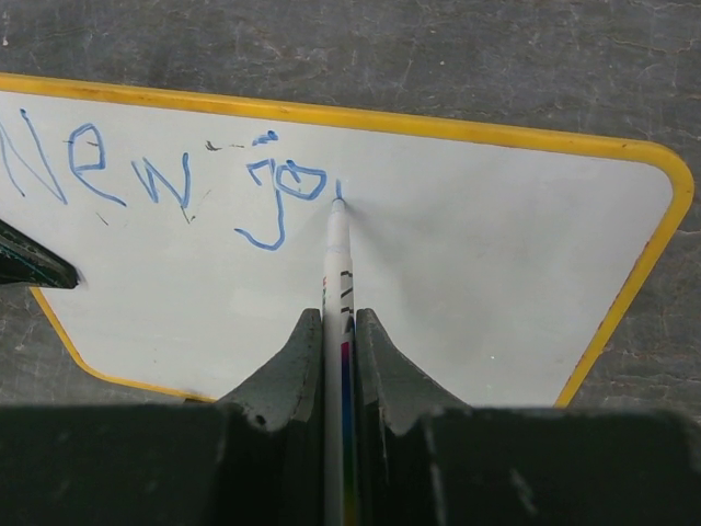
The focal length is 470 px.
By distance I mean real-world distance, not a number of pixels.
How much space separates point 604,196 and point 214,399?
0.839 ft

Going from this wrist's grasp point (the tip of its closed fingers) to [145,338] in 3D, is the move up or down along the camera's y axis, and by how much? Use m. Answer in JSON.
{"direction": "down", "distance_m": 0.026}

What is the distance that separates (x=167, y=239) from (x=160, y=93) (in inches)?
2.81

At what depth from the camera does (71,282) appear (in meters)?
0.246

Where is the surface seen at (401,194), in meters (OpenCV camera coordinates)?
(0.019, -0.026, 0.178)

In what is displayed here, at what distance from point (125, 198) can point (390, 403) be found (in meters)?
0.173

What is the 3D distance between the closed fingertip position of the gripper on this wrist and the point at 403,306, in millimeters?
76

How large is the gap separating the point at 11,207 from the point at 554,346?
0.264m

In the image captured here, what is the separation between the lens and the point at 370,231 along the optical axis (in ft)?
0.632

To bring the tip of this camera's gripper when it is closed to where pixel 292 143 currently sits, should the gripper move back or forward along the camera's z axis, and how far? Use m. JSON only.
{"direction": "forward", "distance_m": 0.024}

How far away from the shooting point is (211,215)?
0.662 feet

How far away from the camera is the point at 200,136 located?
177mm

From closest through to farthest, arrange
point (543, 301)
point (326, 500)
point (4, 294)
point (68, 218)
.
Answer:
point (326, 500)
point (543, 301)
point (68, 218)
point (4, 294)

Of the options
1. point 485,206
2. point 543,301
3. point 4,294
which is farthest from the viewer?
point 4,294

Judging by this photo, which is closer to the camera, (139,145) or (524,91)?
(139,145)

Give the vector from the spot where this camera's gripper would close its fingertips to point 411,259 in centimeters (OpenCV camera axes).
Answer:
(2.8, -1.9, 4.9)

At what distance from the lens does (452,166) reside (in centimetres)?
16.7

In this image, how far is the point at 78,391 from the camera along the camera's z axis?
344mm

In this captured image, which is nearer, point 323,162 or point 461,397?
point 323,162

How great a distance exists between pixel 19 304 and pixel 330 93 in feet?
0.944

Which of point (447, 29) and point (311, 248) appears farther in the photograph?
point (447, 29)

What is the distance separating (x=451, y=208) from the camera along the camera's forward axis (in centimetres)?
17.8

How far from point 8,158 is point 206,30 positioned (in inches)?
8.74

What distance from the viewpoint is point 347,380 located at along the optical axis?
0.365 feet

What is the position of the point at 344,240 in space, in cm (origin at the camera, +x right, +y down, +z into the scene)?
(-0.2, -0.8, 16.4)

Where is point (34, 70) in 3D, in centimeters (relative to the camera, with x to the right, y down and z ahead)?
(-26.2, -15.9, 38.6)

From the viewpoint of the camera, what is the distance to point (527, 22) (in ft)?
1.120
